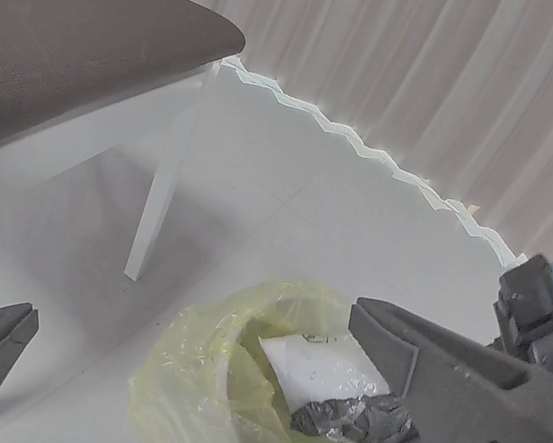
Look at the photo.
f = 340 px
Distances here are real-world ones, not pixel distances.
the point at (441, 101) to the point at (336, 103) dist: 433 mm
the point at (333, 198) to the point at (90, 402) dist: 849 mm
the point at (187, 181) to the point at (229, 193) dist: 111 mm
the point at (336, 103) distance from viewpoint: 1454 mm
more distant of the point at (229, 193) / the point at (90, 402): the point at (229, 193)
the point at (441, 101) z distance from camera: 1267 mm
